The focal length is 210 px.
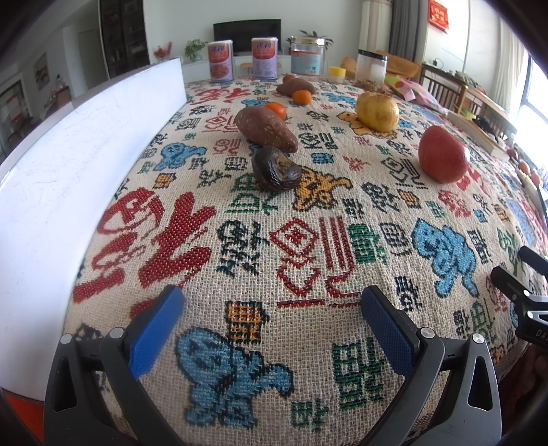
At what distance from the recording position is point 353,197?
0.158 metres

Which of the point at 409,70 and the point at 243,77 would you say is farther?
the point at 409,70

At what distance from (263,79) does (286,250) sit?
19.19 inches

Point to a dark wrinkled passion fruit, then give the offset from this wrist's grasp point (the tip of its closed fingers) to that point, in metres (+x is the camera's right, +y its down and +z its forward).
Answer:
(276,168), offset (0.004, -0.076, 0.014)

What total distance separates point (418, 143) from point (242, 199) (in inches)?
10.76

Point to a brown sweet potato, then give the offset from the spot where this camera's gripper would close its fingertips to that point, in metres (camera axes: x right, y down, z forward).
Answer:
(265, 129), offset (-0.005, -0.126, 0.052)

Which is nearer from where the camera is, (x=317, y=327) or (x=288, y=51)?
(x=317, y=327)

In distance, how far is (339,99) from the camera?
0.337m

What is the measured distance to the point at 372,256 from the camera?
123 millimetres

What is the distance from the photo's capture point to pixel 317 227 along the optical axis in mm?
140

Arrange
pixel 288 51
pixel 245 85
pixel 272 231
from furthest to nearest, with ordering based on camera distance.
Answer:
pixel 288 51
pixel 245 85
pixel 272 231

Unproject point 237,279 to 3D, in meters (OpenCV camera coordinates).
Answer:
(-0.019, 0.029, 0.117)

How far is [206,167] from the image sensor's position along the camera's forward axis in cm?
18.5

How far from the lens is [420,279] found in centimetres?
11.1

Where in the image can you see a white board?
[69,178]

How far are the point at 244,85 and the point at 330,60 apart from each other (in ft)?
8.533

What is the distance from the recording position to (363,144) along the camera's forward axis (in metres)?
0.218

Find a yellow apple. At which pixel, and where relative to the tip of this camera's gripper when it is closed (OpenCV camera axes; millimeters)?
[377, 112], offset (139, -185, 92)

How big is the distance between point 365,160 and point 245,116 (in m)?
0.131

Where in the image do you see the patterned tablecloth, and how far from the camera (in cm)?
(308,240), 13.3 cm

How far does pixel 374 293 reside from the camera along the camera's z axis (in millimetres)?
93

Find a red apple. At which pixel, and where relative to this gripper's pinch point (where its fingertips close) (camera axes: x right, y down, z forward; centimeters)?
[444, 154], offset (17.5, -10.8, 2.2)

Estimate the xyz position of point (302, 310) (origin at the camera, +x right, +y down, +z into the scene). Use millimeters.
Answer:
(16, 44, 105)
